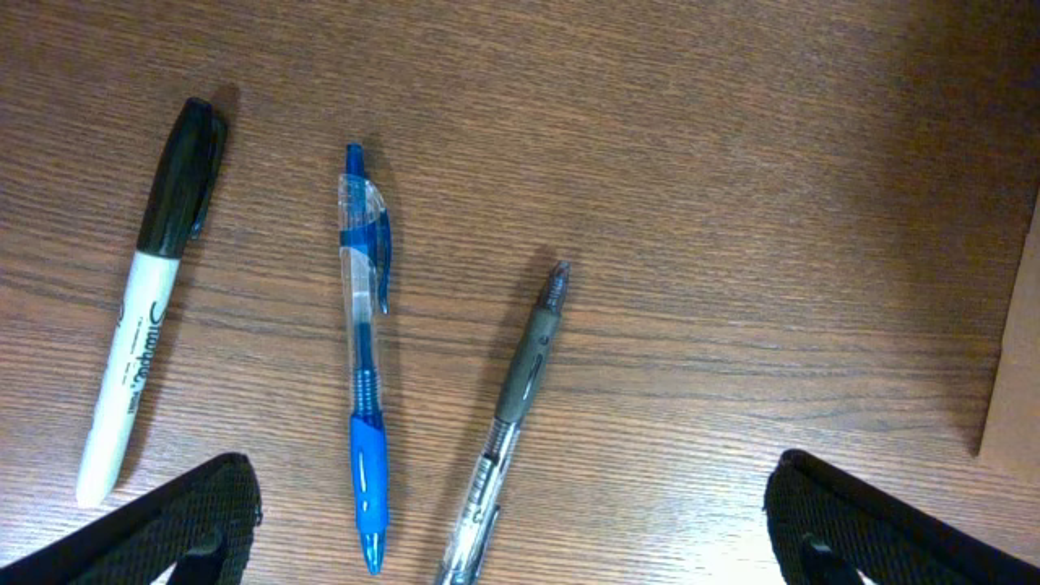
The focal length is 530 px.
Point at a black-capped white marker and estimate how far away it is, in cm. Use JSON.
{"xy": [189, 163], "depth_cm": 16.1}
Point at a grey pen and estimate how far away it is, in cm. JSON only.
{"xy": [472, 537], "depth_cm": 17.9}
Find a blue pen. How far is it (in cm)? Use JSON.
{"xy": [366, 249], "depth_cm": 16.9}
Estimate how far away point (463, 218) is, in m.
0.181
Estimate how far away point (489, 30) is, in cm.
17.7
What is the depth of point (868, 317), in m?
0.195
